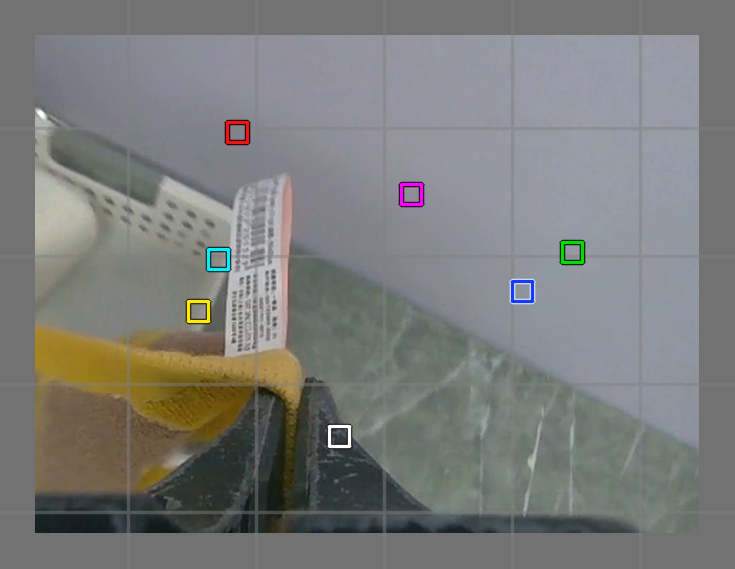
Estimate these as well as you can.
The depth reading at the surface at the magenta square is 0.468 metres.
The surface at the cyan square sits 0.478 metres from the camera.
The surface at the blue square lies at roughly 0.527 metres from the camera.
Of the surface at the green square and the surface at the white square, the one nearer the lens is the surface at the white square.
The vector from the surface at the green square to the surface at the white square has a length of 0.407 metres.
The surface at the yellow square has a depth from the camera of 0.470 metres.
